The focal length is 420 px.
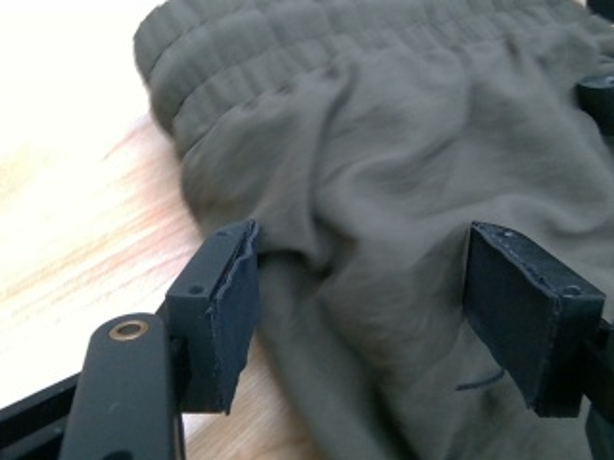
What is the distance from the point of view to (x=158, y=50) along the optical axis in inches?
5.54

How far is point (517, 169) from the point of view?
5.66 inches

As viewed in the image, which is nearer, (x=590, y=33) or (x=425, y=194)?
(x=425, y=194)

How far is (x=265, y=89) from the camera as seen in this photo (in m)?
0.127

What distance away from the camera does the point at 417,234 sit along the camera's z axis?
108mm

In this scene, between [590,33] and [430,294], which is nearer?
[430,294]

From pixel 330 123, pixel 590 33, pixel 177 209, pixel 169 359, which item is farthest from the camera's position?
pixel 590 33

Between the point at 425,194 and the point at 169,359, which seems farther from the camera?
the point at 425,194

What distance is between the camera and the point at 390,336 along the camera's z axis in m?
0.097

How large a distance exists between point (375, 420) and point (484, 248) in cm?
4.9

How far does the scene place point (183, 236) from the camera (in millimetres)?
141

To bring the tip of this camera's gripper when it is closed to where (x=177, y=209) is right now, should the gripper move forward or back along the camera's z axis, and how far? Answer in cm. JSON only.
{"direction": "forward", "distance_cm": 3.2}

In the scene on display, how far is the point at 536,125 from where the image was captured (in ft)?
0.480

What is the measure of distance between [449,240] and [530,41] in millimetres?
112

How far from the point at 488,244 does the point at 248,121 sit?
7.0 centimetres

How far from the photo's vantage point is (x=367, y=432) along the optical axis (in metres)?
0.099

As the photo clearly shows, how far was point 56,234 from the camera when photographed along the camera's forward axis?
13.5cm

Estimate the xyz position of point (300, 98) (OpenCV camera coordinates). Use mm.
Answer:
(-2, -37, 118)

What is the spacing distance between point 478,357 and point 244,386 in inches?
2.44

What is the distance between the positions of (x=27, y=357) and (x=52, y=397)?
0.226ft

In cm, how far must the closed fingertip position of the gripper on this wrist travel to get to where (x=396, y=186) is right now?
2.3

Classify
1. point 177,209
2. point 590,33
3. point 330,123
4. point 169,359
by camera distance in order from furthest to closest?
point 590,33
point 177,209
point 330,123
point 169,359

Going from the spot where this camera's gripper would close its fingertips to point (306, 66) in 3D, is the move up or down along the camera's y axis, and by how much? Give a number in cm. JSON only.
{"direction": "up", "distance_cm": 6.0}

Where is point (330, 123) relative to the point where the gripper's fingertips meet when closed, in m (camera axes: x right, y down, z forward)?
(-0.008, -0.038, 0.005)

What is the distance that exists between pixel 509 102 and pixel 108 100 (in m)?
0.148

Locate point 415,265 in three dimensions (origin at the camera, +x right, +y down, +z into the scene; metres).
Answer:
(0.026, 0.009, 0.099)

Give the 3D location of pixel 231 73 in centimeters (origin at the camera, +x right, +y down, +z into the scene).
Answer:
(-2.3, -4.7, 12.7)
